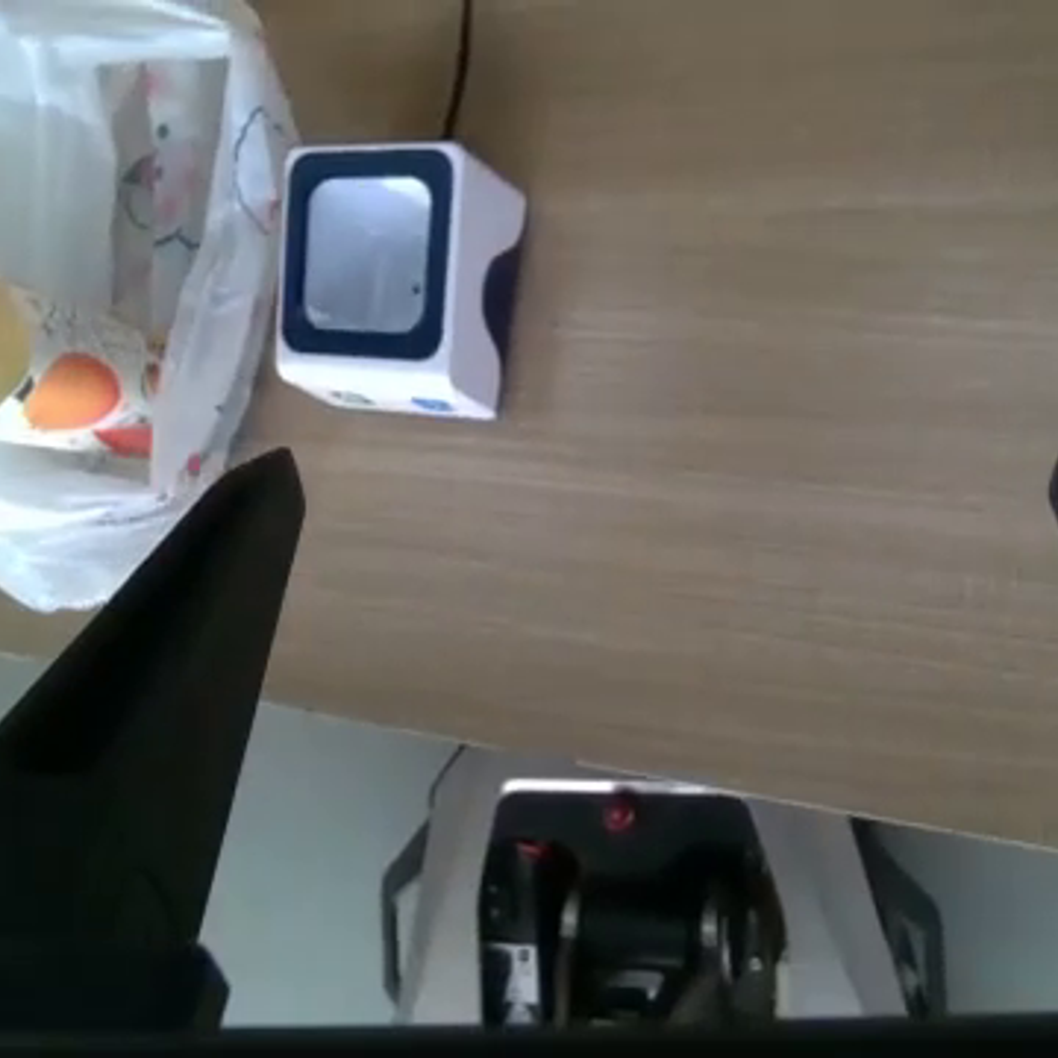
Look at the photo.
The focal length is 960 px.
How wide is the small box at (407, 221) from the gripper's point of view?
Roughly 104 mm
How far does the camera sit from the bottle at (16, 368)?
Roughly 408 mm
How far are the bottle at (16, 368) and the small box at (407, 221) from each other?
Roughly 178 mm
